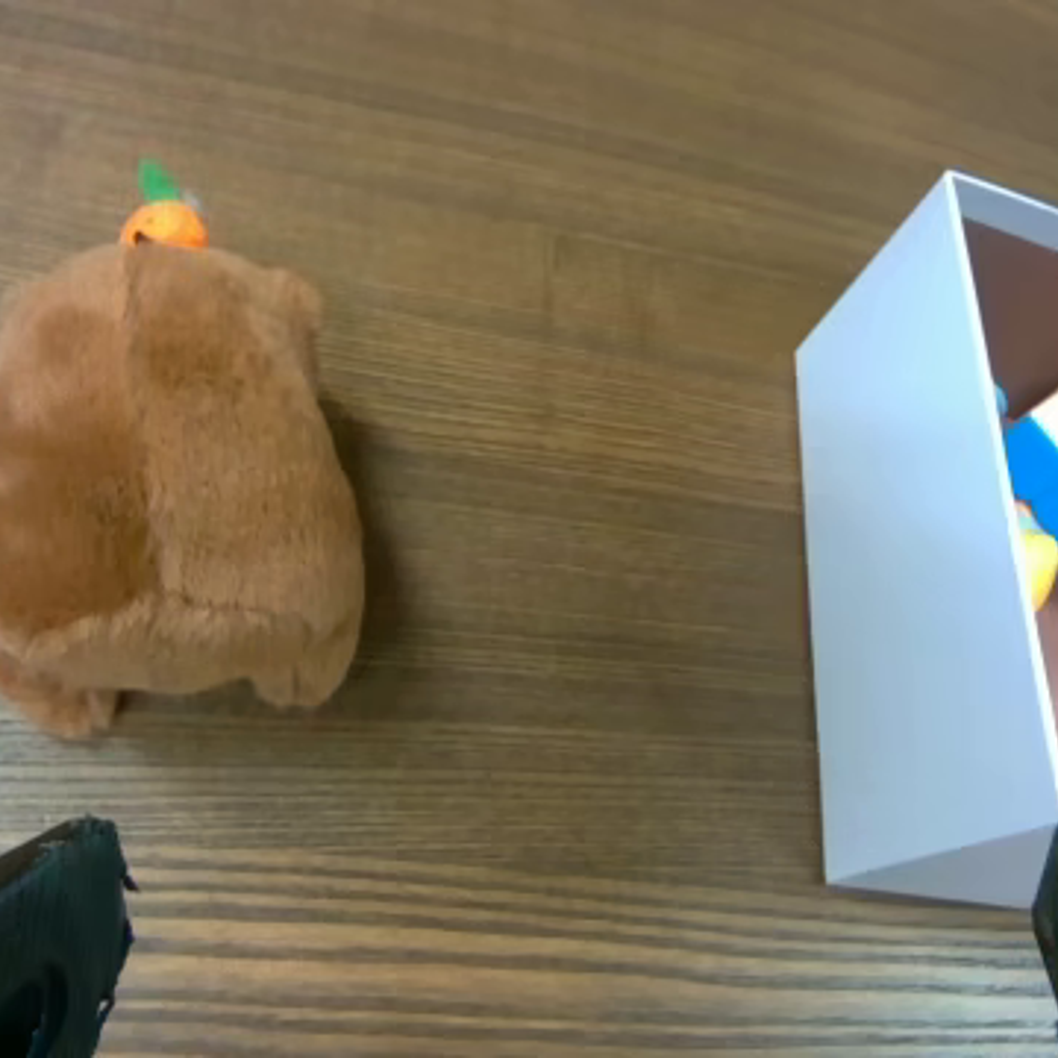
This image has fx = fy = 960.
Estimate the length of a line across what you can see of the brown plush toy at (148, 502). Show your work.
Physical span: about 9.0 cm
Endpoints: (114, 245), (173, 691)
Span in pixels = sqrt((173 - 114)^2 + (691 - 245)^2) = 450 px
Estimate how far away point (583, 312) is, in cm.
32.9
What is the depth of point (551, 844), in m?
0.244
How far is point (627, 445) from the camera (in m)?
0.310
